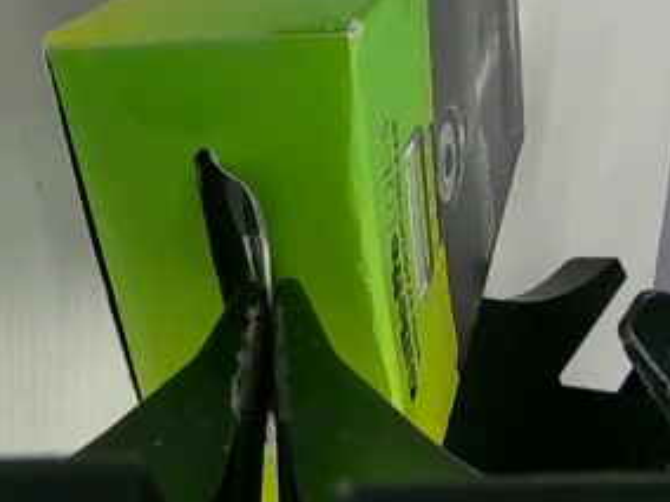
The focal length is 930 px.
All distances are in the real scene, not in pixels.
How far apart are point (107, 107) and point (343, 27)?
0.126 feet

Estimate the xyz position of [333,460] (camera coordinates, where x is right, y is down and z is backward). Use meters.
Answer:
(0.000, 0.018, -0.080)

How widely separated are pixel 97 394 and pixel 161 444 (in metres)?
0.181

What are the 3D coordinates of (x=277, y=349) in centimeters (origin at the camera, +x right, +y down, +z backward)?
(-0.7, 1.2, -11.3)

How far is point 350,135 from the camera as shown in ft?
0.437

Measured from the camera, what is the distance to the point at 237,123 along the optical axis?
13.5cm

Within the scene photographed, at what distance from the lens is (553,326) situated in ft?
1.007

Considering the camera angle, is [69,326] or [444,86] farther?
[69,326]

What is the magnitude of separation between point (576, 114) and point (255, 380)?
0.403m

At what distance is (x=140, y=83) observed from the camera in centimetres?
13.5

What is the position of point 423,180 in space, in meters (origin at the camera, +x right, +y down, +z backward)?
(0.016, -0.013, -0.170)

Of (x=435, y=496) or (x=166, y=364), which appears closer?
(x=435, y=496)

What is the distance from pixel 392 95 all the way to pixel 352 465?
8.2 cm

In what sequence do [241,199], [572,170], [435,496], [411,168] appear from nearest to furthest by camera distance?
1. [435,496]
2. [241,199]
3. [411,168]
4. [572,170]

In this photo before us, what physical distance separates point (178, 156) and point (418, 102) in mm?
47

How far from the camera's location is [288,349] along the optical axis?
111 millimetres

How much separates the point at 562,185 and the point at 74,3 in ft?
1.036

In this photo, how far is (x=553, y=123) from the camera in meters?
0.458

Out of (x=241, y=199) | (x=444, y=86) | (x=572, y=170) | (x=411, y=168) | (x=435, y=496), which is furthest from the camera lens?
(x=572, y=170)

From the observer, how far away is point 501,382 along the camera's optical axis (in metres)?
0.291

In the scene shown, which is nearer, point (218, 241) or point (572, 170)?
point (218, 241)

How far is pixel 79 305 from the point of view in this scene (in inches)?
9.59

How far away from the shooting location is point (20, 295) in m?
0.228
